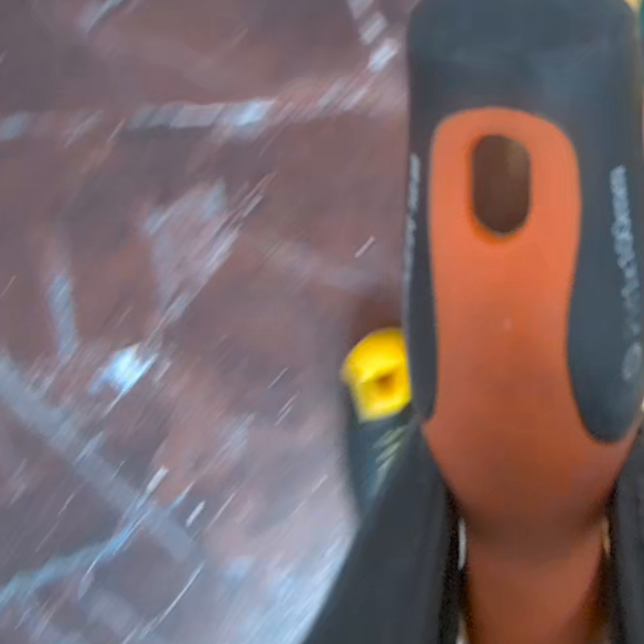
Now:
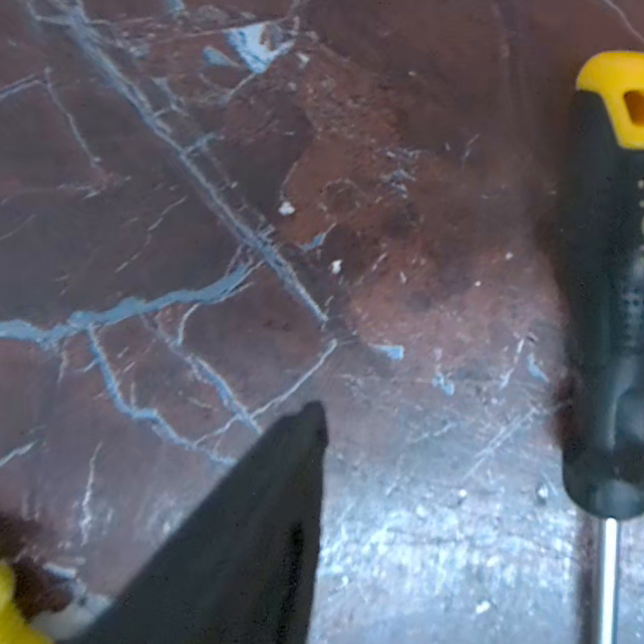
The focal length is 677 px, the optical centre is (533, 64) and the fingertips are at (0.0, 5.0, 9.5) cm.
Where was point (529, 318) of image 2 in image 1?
[339, 525]
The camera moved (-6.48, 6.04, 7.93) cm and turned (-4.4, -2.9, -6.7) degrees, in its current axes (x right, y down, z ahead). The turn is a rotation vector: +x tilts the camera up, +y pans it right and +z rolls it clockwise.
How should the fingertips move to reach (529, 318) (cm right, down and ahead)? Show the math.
Match in image 1: (339, 525)
Lens distortion: small
Without the rotation = (339, 525) rotated by (4.4, 2.9, 6.7) degrees = (337, 425)
Disparity in x = 337 - 529 = -192 px
Pixels from centre = 337 - 533 = -196 px
Depth = (focal length * move right - pixels from centre * move ahead) / disparity = (677 * (-6.48) - (-196) * 7.93) / (-192) = (-4386.96 - (-1554.28)) / (-192) = -2832.68 / (-192) = 14.8 cm
Right of the camera ~ -0.1 cm
Down from the camera ~ 5.2 cm
Offset = (right, down, depth) - fingertips = (-0.1, 5.2, 14.8) - (0.0, 5.0, 9.5) = (-0.1, 0.2, 5.3) cm
Would closing now pinch that exact spot? no
